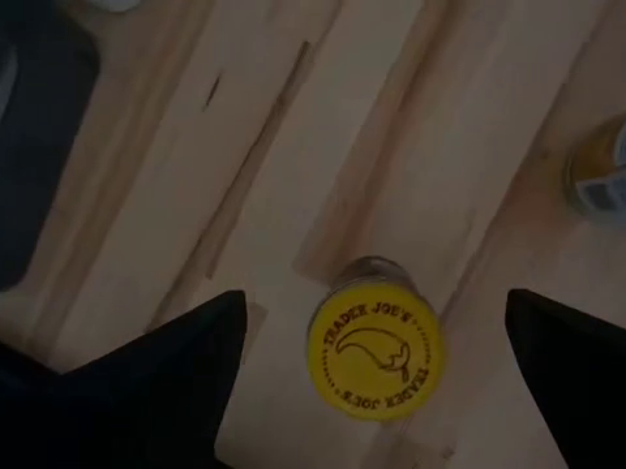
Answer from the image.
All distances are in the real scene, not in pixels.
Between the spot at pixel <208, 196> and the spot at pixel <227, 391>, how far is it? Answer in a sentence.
The distance from the spot at pixel <227, 391> to the spot at pixel <208, 196> is 18.5 cm.
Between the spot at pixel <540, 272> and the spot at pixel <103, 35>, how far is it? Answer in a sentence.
The distance from the spot at pixel <103, 35> to the spot at pixel <540, 272> is 30.4 cm.
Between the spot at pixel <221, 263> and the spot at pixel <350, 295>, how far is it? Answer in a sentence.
The distance from the spot at pixel <350, 295> to the spot at pixel <221, 263> is 13.9 cm.
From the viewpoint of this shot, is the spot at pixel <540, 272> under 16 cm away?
No.
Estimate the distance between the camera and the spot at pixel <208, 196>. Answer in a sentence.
Looking through the camera, the spot at pixel <208, 196> is about 26.6 cm away.
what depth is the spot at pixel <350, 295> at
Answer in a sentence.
The photo places the spot at pixel <350, 295> at a depth of 14.7 cm.
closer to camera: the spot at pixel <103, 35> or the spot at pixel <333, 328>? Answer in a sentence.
Comparing the spot at pixel <103, 35> with the spot at pixel <333, 328>, the nearer to the camera is the spot at pixel <333, 328>.
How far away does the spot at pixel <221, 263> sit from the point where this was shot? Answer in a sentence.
The spot at pixel <221, 263> lies at roughly 26.6 cm from the camera.
